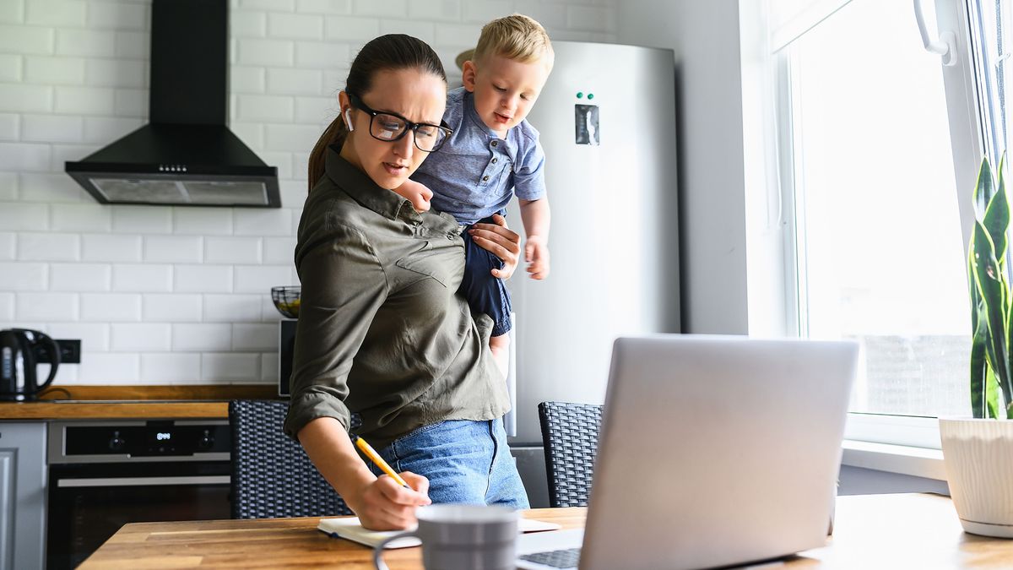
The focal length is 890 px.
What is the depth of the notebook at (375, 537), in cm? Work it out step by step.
Opposite edges: (317, 527), (560, 528)
Actual size ≈ 30.0 cm
Apparent size = √((560 - 317)² + (528 - 527)²) = 243 px
Distance from the camera = focal length · actual size / apparent size = 890 · 30.0 / 243 = 109.9 cm
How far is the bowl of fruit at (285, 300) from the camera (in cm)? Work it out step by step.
Opposite edges: (289, 285), (289, 318)
Actual size ≈ 11.5 cm
Apparent size = 318 - 285 = 33 px
Distance from the camera = focal length · actual size / apparent size = 890 · 11.5 / 33 = 310.2 cm
